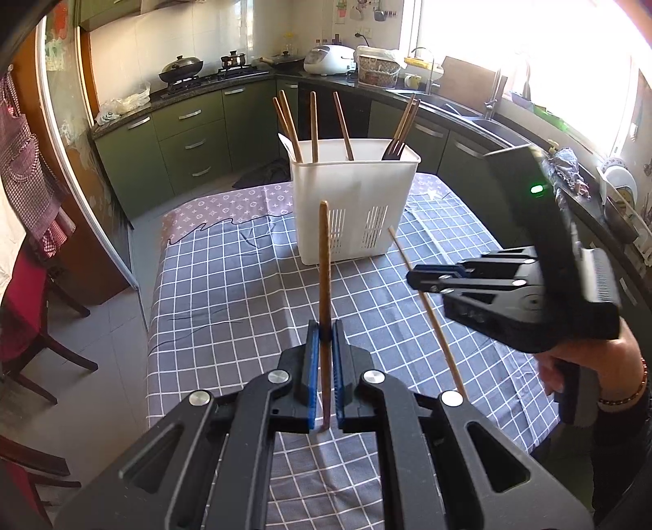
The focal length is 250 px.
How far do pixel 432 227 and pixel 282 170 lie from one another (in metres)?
1.675

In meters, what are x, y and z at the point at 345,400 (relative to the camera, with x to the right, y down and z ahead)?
(0.007, 0.044, 0.074)

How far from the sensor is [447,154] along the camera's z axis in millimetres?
795

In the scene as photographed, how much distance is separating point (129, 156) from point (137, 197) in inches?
12.36

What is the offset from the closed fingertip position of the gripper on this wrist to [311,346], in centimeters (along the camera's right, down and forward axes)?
(-0.5, -0.2, -3.1)

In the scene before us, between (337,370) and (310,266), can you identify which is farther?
(310,266)

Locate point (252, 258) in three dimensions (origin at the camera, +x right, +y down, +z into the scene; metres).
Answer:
(-0.104, -0.012, 0.359)

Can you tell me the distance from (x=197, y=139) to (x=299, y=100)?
0.717 metres

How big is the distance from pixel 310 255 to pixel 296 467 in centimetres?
26.0

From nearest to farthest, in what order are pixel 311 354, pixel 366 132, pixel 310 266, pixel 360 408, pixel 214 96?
1. pixel 360 408
2. pixel 311 354
3. pixel 310 266
4. pixel 366 132
5. pixel 214 96

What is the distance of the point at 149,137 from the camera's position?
1116 millimetres

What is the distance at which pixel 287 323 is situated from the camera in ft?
0.963

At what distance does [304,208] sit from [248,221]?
0.581ft

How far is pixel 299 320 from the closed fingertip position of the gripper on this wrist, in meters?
0.173

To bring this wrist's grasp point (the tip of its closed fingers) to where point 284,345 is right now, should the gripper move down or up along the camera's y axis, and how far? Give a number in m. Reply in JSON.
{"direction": "down", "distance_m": 0.056}

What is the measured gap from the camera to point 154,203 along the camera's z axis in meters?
1.446

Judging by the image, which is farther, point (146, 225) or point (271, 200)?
point (146, 225)

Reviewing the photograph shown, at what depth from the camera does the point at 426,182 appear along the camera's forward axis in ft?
1.716

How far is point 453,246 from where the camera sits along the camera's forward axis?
392 mm

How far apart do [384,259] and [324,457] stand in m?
0.276

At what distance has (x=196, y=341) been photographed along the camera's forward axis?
10.64 inches

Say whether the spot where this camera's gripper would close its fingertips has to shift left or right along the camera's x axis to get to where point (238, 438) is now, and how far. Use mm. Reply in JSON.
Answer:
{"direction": "left", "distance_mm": 22}

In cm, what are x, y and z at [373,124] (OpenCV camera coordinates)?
(22.8, -65.8, 101.4)

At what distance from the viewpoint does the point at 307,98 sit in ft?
4.090

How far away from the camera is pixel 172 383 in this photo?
232 mm

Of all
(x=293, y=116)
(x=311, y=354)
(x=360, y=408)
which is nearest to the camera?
(x=360, y=408)

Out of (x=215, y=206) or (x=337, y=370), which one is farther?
(x=215, y=206)
